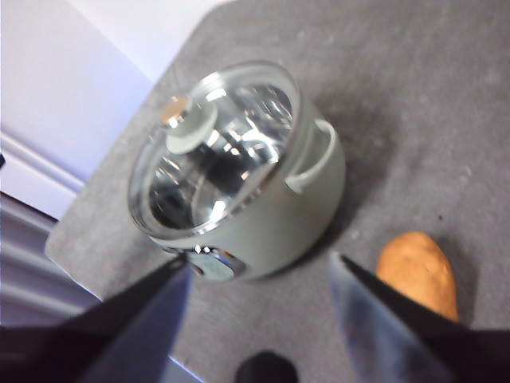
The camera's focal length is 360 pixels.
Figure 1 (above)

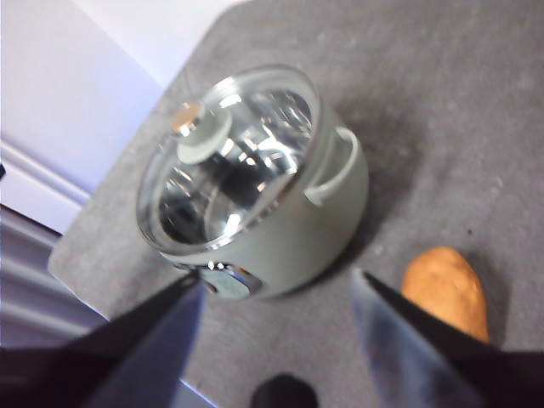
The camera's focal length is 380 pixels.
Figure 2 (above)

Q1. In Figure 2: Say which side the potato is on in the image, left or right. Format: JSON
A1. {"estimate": "right"}

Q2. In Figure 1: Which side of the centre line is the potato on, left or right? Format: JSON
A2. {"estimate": "right"}

